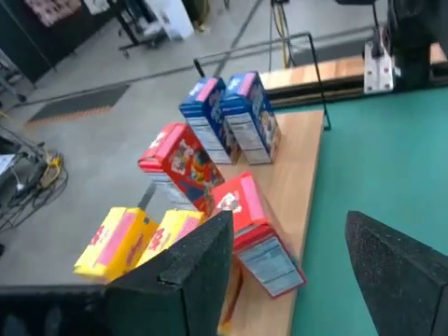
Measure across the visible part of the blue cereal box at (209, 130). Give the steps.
Actual size ≈ 13.1 cm
Endpoints: (198, 81), (217, 163)
Size in the image = sqrt((217 - 198)^2 + (163 - 81)^2) = 84 px
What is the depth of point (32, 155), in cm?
280.3
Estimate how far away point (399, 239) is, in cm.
8.1
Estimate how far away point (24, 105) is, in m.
4.09
